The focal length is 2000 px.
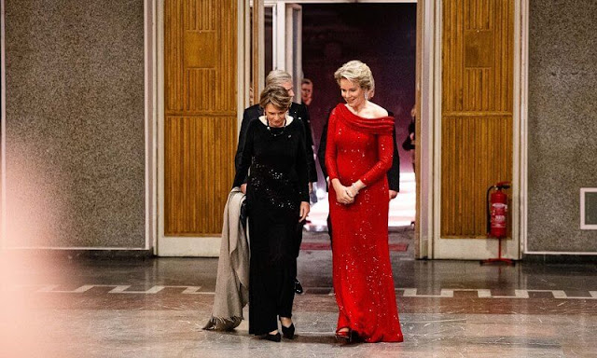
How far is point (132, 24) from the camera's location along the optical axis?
16575 mm

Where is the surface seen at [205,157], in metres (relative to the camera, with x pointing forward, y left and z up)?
(16.73, 0.78, 0.18)

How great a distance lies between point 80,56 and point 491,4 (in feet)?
11.3

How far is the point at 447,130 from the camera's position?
16.3m

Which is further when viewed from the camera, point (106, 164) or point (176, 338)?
point (106, 164)

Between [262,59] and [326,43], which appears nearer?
[262,59]

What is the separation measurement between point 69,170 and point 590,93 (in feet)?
14.4

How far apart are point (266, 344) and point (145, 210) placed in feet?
21.5

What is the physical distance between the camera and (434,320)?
37.9 ft

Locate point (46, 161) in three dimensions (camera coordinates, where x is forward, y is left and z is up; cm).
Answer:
(1681, 212, 15)

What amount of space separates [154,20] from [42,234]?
80.7 inches

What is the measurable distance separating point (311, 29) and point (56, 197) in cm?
1303

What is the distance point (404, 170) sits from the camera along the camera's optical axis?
101 ft

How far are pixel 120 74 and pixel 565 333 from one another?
6727 mm

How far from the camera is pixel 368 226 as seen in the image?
33.9 feet

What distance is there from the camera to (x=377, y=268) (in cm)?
1034

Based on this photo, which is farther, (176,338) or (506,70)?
(506,70)

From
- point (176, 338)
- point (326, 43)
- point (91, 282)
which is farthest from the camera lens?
point (326, 43)

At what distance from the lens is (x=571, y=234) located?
16.1m

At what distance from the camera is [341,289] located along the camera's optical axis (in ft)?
34.1

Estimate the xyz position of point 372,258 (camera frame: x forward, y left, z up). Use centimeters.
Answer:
(1035, -38, -41)

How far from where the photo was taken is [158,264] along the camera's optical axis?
16170mm

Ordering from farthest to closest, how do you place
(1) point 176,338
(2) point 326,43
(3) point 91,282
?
(2) point 326,43 → (3) point 91,282 → (1) point 176,338
